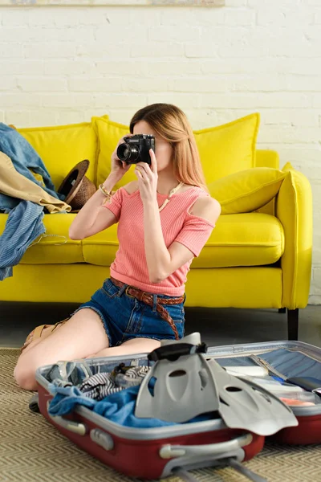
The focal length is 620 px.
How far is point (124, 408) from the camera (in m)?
1.175
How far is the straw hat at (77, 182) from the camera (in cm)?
253.9
